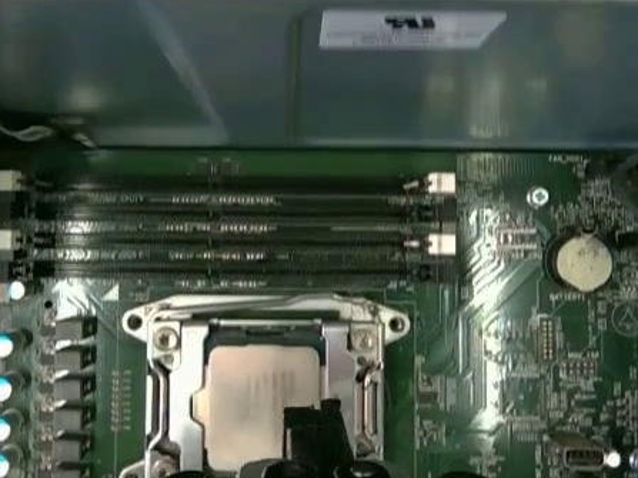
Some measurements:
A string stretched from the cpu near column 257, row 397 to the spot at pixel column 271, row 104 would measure 10.2 cm.
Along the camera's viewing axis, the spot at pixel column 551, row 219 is 21.2 cm out.
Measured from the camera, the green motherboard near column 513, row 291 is 21.1 cm away.
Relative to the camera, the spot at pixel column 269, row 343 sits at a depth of 19.7 cm.
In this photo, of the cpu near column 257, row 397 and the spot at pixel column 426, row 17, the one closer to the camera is the spot at pixel column 426, row 17.
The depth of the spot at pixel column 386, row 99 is 14.4 cm.
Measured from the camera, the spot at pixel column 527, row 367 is 21.1 cm away.
